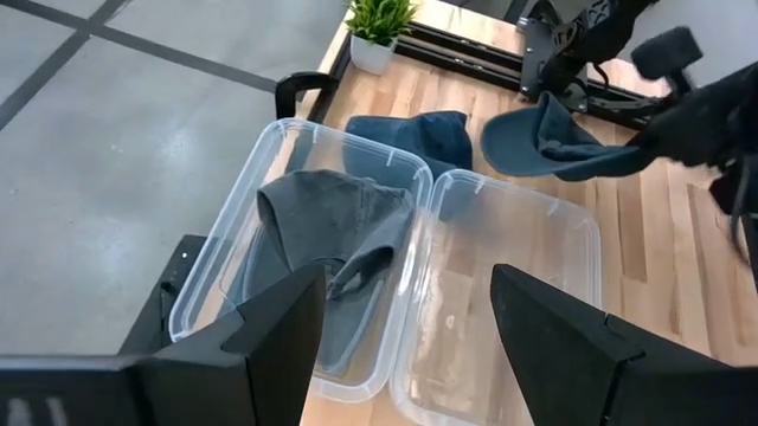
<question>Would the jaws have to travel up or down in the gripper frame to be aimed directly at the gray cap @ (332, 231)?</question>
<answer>down</answer>
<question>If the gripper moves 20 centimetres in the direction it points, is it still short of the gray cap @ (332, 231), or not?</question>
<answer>Yes</answer>
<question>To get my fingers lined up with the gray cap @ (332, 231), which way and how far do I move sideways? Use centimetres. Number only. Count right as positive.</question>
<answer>-7.1</answer>
